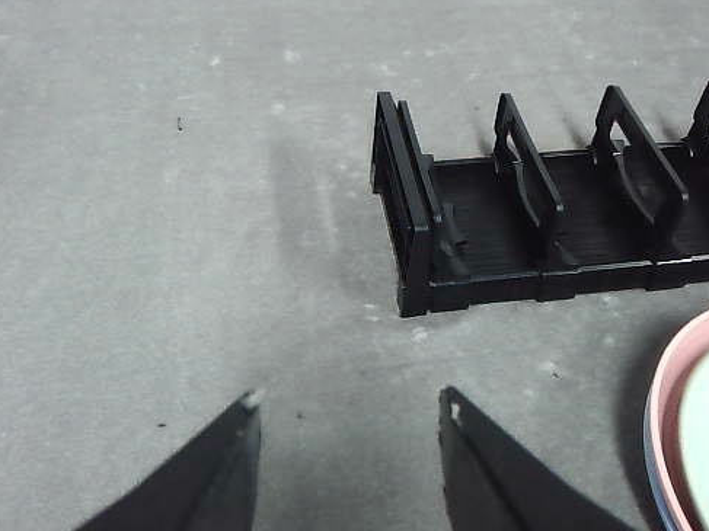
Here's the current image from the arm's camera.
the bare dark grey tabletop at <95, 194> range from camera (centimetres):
45.3
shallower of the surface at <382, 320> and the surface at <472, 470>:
surface at <472, 470>
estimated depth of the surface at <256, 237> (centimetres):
43.2
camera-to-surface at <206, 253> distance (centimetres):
42.3
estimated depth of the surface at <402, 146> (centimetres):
37.7
